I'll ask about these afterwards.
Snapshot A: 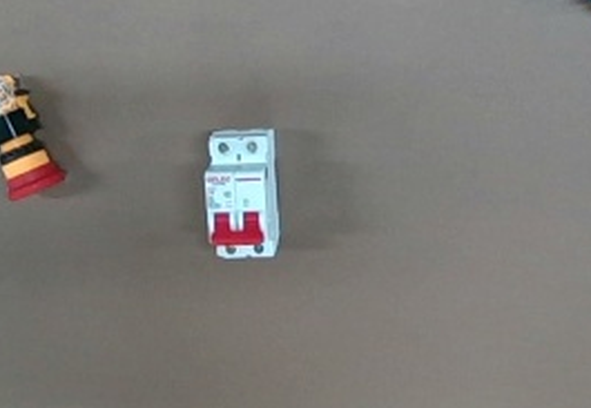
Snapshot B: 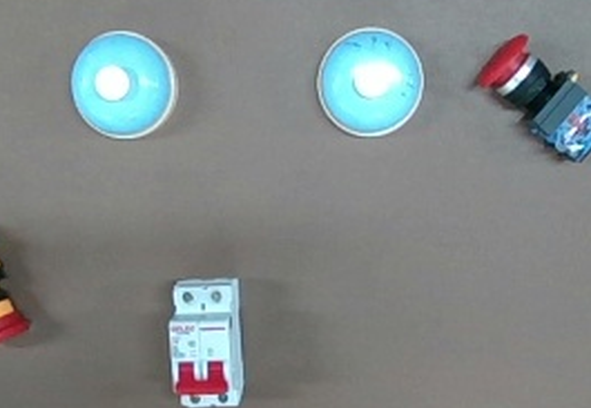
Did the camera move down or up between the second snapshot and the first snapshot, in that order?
down

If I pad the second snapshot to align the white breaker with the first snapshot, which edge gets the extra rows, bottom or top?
bottom

